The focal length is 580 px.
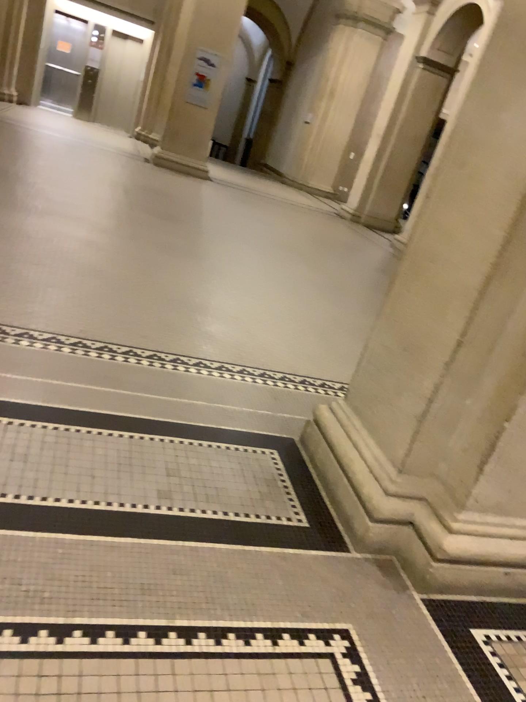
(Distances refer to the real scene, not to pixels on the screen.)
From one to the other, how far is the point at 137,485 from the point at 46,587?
21.1 inches

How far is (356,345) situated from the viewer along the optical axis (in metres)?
4.22

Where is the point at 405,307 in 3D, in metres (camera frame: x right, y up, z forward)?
(0.53, 0.13, 2.15)

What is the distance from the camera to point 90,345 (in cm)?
295

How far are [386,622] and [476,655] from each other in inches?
11.3

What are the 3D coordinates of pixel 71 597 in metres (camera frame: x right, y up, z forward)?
(-0.50, -0.66, 1.52)

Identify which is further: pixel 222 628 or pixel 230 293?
pixel 230 293

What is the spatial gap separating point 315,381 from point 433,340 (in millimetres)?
1359

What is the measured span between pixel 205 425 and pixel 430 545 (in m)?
1.05

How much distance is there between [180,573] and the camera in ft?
5.60

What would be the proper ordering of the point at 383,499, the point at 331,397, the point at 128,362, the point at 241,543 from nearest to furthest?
the point at 241,543 < the point at 383,499 < the point at 331,397 < the point at 128,362

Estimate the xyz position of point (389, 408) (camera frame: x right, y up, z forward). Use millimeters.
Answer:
(471, -242, 2164)

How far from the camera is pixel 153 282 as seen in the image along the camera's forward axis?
421cm

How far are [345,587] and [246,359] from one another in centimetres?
170

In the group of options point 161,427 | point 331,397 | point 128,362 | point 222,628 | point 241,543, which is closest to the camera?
point 222,628

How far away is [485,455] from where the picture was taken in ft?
6.35

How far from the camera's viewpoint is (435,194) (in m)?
2.06

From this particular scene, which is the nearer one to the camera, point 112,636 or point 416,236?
point 112,636

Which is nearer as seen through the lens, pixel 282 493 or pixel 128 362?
pixel 282 493

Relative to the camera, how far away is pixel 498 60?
1877 mm

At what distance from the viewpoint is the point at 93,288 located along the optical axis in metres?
3.75

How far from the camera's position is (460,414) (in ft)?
6.51

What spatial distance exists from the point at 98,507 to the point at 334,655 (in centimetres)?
83
